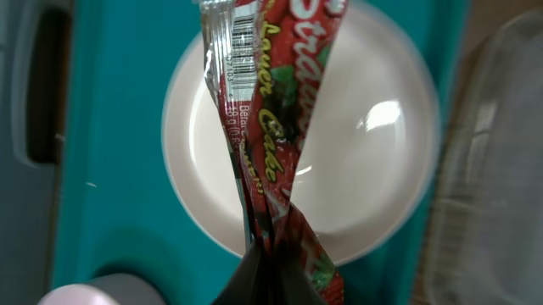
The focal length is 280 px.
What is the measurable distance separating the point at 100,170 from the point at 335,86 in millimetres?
224

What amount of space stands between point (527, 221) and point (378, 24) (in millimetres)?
144

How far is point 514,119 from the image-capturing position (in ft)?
0.519

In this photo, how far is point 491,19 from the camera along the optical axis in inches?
6.43

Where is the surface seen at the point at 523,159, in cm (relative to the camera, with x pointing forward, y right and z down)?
(15.7, 14.7, 0.5)

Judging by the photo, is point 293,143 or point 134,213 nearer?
point 293,143

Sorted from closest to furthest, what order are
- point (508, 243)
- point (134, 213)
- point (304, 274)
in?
point (304, 274)
point (508, 243)
point (134, 213)

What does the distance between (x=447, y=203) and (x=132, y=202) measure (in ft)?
0.808

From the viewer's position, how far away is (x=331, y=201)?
0.187 metres

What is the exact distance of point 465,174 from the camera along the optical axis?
0.545 ft

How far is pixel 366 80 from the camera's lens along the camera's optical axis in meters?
0.174

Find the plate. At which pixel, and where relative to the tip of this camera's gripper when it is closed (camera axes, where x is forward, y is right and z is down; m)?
[372, 152], offset (0.082, 0.067, -0.034)

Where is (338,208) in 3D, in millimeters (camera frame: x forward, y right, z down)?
(185, 47, 39)

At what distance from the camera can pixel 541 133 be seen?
0.508 ft

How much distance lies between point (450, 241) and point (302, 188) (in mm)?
97

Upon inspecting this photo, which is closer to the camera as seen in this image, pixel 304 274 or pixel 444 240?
pixel 304 274

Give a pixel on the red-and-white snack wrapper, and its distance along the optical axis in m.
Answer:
(271,127), 0.074 m

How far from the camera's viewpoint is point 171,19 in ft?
0.747

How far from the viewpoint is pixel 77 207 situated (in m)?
0.264
